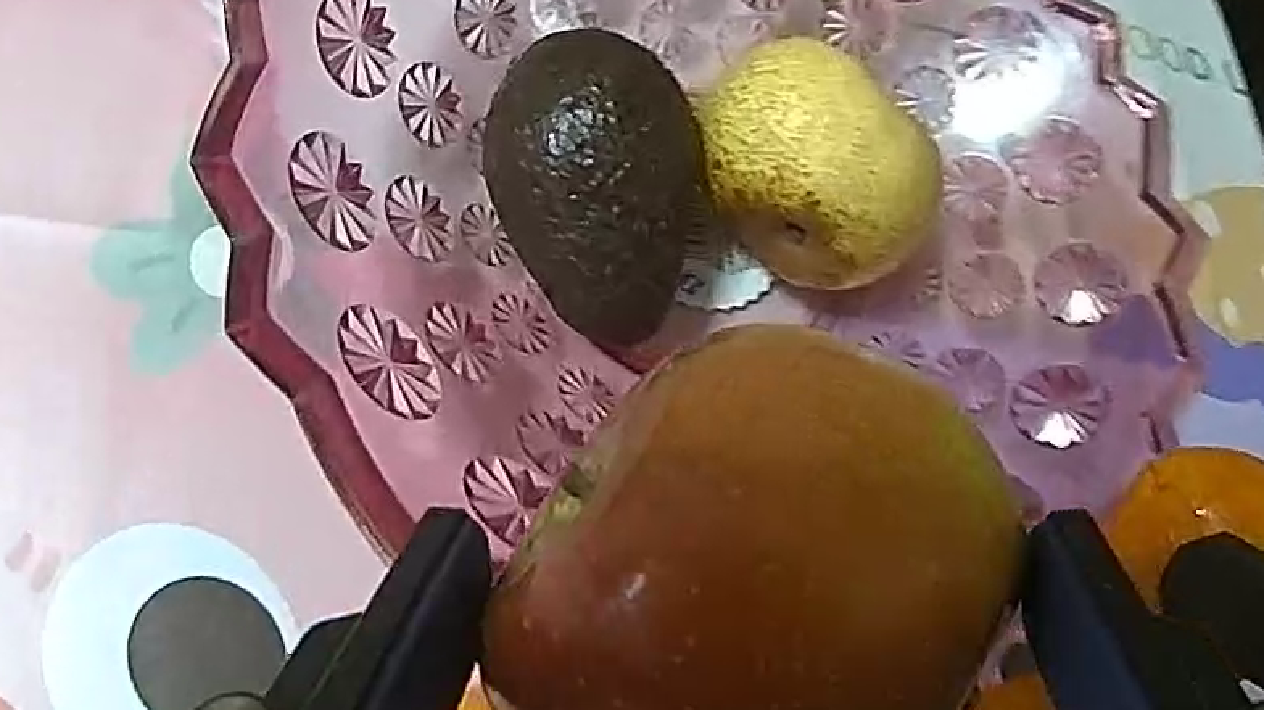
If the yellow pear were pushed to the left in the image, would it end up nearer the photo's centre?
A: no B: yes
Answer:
B: yes
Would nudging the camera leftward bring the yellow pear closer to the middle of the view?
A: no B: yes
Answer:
A: no
